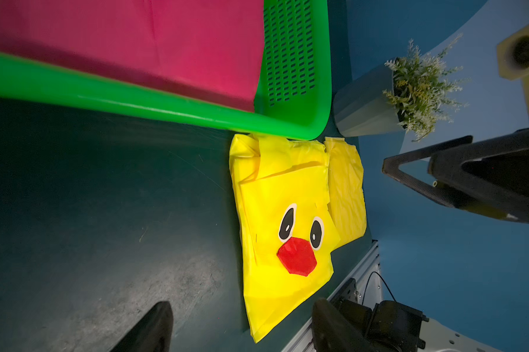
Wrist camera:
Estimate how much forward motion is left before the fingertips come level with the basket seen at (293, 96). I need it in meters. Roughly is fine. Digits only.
0.23
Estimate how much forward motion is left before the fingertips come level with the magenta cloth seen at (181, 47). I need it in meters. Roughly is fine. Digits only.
0.14
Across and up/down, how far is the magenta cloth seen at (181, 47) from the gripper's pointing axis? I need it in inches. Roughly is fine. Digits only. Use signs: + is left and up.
(2, 4)
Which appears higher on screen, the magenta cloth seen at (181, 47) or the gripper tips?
the magenta cloth seen at (181, 47)
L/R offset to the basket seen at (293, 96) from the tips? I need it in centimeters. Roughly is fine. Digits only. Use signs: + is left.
-7
